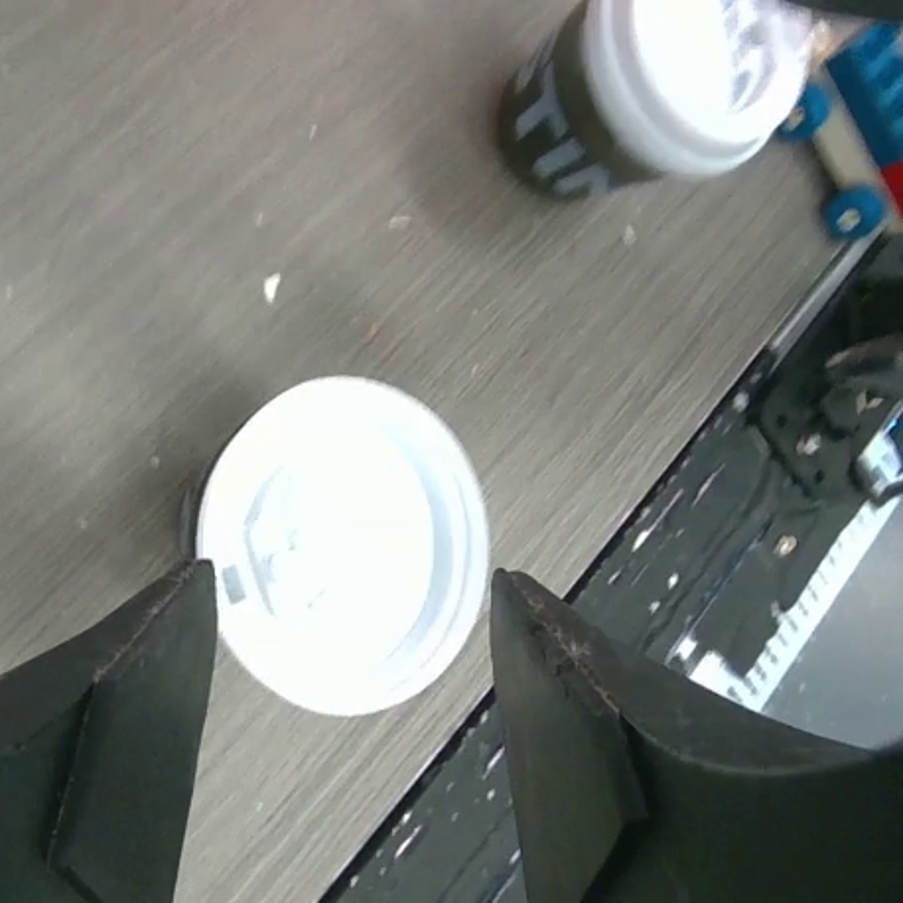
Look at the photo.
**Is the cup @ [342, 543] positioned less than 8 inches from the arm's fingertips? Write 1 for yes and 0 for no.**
1

